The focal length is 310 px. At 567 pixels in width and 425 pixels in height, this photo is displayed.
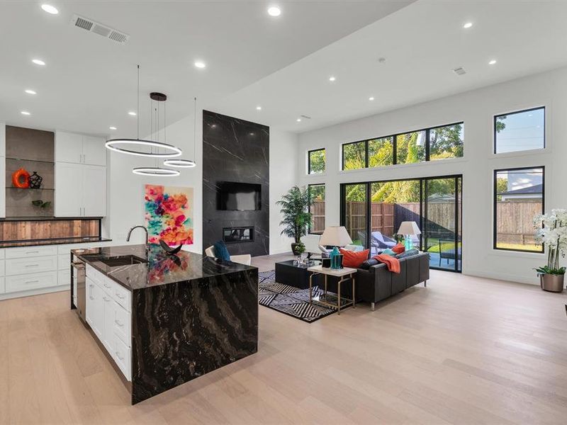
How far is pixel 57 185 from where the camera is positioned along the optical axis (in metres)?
5.97

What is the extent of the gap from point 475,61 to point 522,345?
4.60 meters

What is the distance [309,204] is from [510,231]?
5.46 m

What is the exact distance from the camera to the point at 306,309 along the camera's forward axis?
14.7 feet

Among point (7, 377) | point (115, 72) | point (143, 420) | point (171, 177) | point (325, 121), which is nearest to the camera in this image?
point (143, 420)

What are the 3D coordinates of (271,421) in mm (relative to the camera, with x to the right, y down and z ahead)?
(-78, 1459, 2144)

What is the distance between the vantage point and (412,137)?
301 inches

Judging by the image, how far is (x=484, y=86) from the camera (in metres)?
6.32

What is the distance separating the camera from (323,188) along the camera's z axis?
992cm

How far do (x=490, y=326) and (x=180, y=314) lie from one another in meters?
3.70

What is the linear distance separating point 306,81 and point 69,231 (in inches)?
222

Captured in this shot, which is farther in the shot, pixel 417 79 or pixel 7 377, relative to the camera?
pixel 417 79

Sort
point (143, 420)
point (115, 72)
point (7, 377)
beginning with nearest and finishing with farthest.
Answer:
point (143, 420), point (7, 377), point (115, 72)

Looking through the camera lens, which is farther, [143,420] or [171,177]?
[171,177]

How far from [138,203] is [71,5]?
4.87 meters

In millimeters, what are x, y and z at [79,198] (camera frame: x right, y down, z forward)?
(-4000, -273, 6211)

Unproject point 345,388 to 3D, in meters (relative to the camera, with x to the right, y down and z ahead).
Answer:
(0.52, 1.46, 2.51)

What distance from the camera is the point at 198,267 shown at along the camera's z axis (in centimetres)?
315

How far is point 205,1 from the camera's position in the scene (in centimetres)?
236

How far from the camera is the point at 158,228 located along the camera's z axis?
7245 millimetres

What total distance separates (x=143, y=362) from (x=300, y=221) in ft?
24.4

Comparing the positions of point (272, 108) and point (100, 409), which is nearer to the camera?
point (100, 409)

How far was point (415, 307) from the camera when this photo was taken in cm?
454
